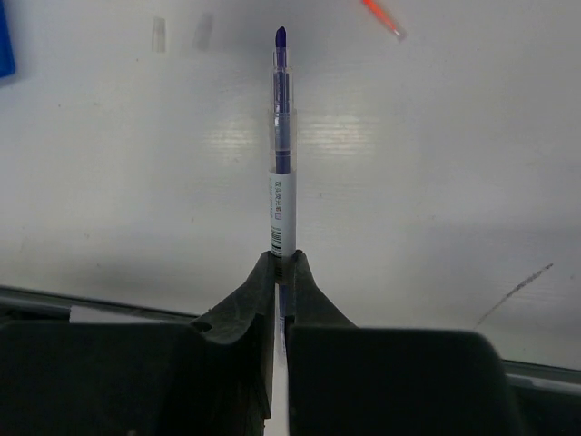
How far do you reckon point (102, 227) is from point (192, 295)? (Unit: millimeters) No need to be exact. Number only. 145
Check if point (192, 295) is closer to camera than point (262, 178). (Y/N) N
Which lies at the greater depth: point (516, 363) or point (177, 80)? point (177, 80)
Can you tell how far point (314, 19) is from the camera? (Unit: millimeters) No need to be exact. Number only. 308
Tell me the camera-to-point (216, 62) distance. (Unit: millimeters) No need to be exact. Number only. 347
